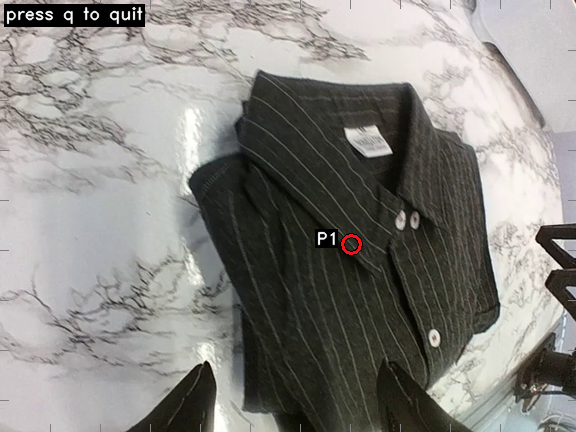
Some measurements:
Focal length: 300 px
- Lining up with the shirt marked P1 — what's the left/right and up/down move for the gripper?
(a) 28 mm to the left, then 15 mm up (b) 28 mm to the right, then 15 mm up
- (b) 28 mm to the right, then 15 mm up
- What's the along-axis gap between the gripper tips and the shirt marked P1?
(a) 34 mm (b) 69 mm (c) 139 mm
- (b) 69 mm
